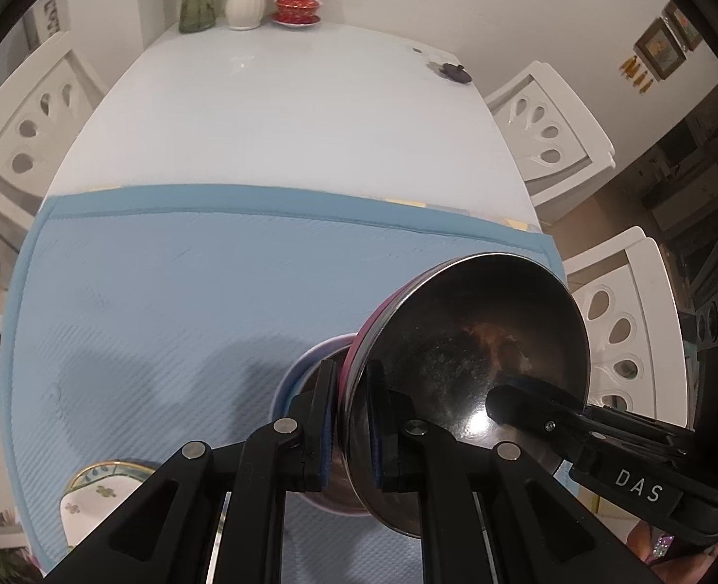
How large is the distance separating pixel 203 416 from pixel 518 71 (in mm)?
1053

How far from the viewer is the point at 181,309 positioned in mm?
231

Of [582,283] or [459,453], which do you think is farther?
[582,283]

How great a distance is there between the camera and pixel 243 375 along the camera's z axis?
0.231 m

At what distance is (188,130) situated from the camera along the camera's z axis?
30.2 cm

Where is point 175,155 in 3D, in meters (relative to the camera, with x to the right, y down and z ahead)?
(-0.225, -0.168, 0.285)

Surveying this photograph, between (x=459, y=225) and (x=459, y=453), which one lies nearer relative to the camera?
(x=459, y=453)

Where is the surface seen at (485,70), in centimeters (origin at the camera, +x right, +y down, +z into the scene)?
(37.6, -64.3, 62.9)

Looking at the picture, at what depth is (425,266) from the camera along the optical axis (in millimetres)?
315

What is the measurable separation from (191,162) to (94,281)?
17.6 cm

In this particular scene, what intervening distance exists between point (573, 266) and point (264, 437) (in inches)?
21.27

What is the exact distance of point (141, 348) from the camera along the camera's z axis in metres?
0.208

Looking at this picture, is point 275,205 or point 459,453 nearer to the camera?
point 459,453

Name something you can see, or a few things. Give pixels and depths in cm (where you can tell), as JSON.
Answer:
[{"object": "red lidded cup", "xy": [298, 6]}, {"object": "small dark lid", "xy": [456, 72], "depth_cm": 52.2}, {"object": "blue mat", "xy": [183, 308], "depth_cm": 23.2}, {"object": "white table", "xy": [281, 113], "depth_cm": 34.8}, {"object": "patterned plate", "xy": [101, 483]}]

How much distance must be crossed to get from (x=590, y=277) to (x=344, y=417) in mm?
516

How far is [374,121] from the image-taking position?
0.387 meters

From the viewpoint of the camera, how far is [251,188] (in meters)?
0.284

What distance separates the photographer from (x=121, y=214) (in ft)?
0.763
